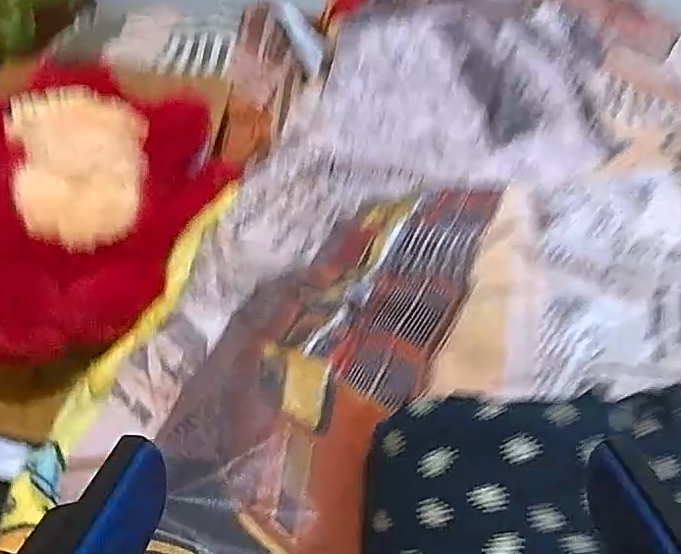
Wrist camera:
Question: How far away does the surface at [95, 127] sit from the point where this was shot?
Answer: The surface at [95, 127] sits about 17.4 in away.

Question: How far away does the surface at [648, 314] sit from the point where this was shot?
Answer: The surface at [648, 314] sits about 15.1 in away.

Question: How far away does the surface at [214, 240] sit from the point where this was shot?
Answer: The surface at [214, 240] sits about 15.0 in away.

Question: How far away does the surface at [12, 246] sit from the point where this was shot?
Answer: The surface at [12, 246] sits about 14.9 in away.

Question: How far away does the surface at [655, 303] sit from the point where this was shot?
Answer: The surface at [655, 303] sits about 15.1 in away.

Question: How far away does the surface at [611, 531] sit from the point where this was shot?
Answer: The surface at [611, 531] sits about 3.8 in away.

